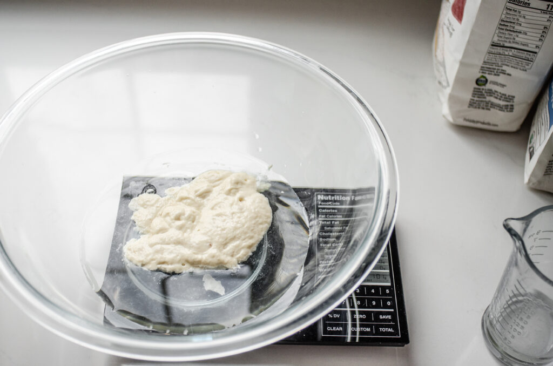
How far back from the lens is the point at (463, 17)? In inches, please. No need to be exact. 26 inches
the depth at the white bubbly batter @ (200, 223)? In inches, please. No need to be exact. 25 inches
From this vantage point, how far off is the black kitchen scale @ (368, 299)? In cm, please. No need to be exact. 60 centimeters
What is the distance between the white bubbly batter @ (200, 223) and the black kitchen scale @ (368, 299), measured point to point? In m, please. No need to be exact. 0.16 meters
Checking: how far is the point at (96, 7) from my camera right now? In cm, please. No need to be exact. 83 centimeters
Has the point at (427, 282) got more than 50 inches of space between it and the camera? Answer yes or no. no
